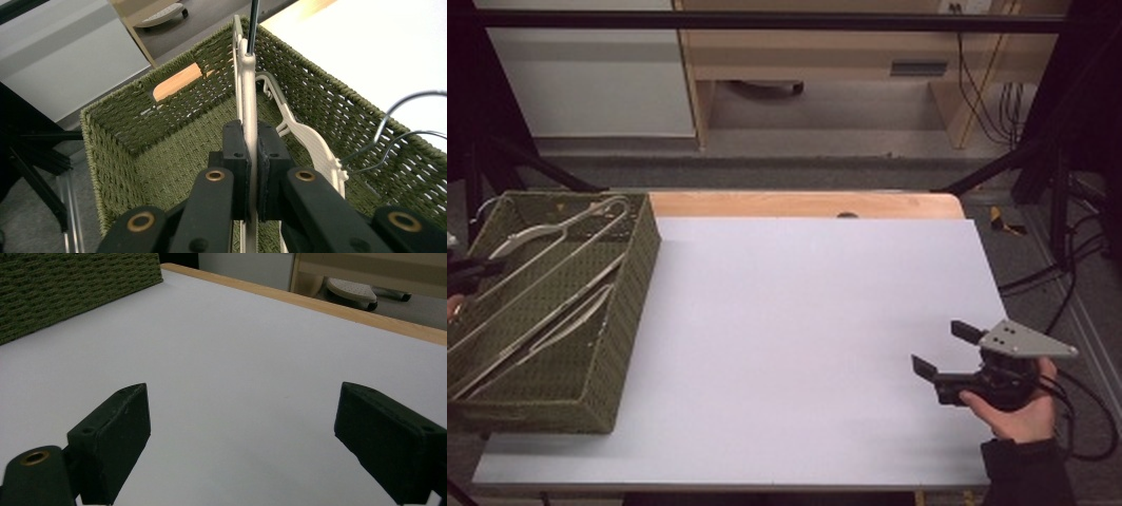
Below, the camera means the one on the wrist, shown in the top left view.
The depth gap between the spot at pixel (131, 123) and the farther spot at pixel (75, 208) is 75.5 cm.
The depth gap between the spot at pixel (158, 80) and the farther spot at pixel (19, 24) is 69.8 cm.
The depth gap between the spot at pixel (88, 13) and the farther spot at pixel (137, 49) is 23.0 cm.
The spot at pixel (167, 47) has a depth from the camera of 165.4 cm.
